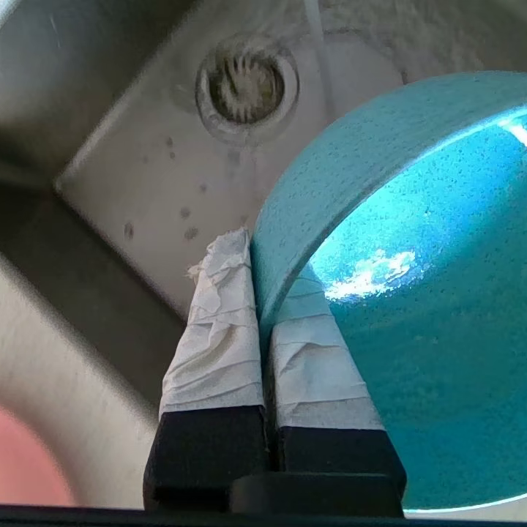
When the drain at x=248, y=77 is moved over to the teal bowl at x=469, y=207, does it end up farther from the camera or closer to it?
Closer.
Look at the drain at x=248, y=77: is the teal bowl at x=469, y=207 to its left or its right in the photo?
Right.
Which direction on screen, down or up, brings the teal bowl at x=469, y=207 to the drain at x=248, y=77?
Up.
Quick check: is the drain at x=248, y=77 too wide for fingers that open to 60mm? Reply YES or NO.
YES.
